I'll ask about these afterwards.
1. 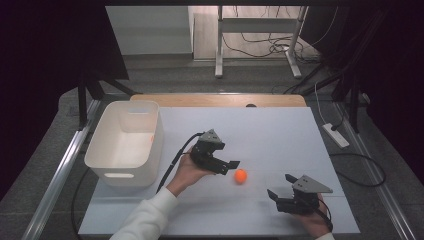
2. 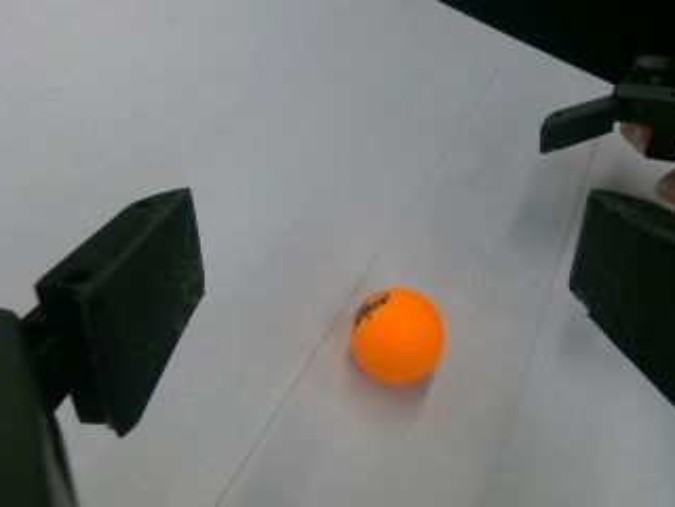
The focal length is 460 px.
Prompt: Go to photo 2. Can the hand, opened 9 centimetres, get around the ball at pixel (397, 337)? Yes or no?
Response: yes

